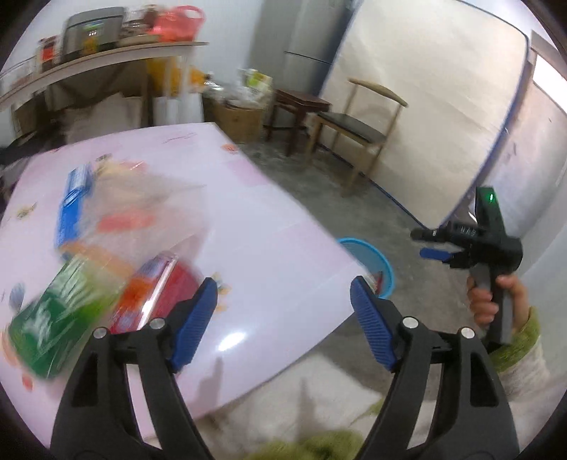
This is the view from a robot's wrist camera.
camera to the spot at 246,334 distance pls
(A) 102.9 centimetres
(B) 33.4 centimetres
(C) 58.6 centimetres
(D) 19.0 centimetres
(D)

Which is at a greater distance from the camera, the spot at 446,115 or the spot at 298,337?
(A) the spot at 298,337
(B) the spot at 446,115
(B)

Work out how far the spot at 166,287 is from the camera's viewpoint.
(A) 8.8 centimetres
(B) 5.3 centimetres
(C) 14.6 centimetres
(C)

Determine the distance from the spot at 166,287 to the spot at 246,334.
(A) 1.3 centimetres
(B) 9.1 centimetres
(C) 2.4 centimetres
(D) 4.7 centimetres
(B)

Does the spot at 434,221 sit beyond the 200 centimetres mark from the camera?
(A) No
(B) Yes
(A)

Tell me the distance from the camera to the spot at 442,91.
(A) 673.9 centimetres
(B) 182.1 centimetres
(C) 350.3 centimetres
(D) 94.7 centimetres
(D)

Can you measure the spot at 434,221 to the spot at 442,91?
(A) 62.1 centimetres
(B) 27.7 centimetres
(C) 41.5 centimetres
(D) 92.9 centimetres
(D)

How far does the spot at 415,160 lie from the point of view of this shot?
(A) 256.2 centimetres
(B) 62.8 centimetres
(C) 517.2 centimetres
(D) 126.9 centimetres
(D)

